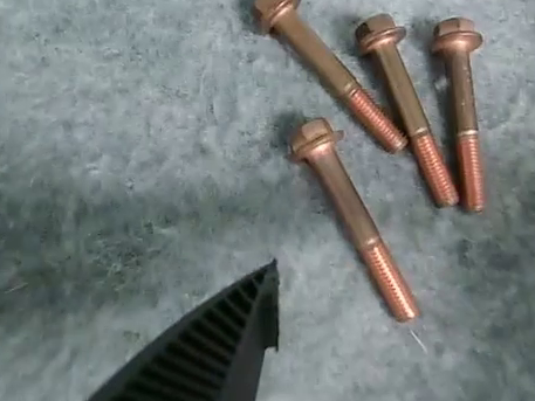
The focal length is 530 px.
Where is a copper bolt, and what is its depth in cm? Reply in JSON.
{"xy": [377, 35], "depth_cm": 19.6}
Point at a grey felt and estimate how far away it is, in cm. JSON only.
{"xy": [117, 109], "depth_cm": 17.7}
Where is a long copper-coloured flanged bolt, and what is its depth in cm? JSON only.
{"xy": [313, 144], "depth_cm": 17.9}
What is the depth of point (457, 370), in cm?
18.0
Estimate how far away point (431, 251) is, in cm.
19.0
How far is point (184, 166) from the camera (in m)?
0.177
